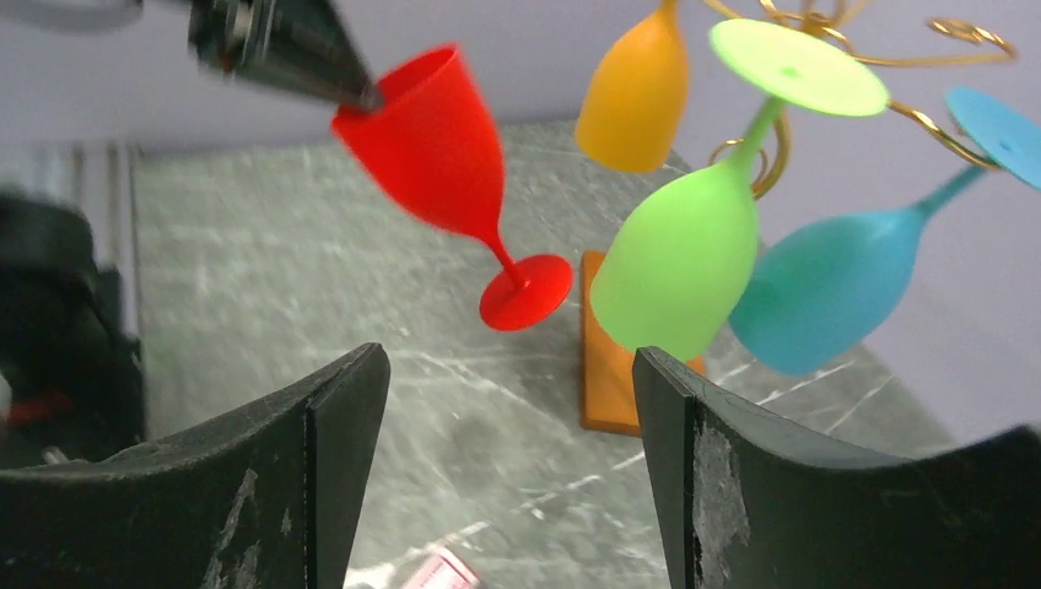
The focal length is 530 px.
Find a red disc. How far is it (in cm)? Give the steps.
Location: (514, 307)
Edges: (482, 319), (571, 267)
Apparent span = sqrt((571 - 482)^2 + (319 - 267)^2) = 103 px
Real span ≈ 7.3 cm
Distance = focal length * real span / apparent span = 530 * 7.3 / 103 = 37.6 cm
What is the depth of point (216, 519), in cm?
6.9
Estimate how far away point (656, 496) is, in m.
0.124
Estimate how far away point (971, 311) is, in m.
0.525
